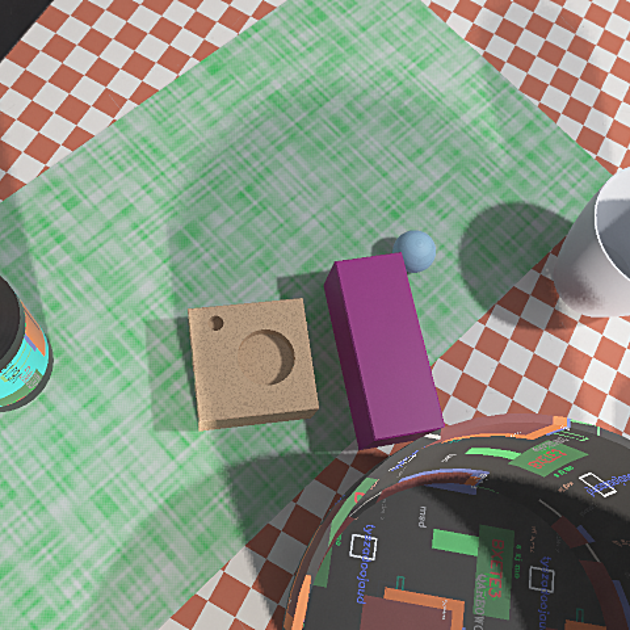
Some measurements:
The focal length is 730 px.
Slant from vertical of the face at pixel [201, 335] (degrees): 90
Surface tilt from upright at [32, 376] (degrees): 0
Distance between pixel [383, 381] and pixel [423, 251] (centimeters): 9.1
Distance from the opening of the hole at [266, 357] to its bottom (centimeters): 0.9
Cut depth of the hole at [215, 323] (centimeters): 0.7
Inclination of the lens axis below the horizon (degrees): 70
